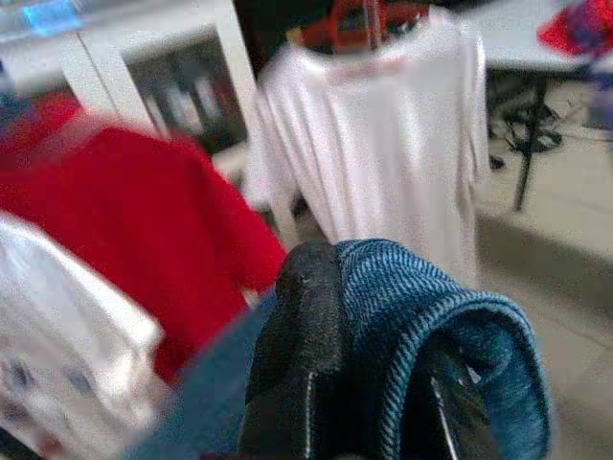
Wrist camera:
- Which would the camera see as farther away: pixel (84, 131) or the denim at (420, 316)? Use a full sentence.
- Of pixel (84, 131) and the denim at (420, 316), the more distant from the viewpoint is pixel (84, 131).
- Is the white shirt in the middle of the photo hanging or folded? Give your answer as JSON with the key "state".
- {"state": "hanging"}
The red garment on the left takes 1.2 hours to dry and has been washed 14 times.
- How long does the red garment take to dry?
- The red garment takes 1.2 hours to dry.
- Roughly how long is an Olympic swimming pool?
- 50 metres
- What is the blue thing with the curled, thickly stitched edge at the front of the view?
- It is a piece of denim clothing.
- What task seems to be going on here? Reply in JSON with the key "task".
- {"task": "handling clothes"}
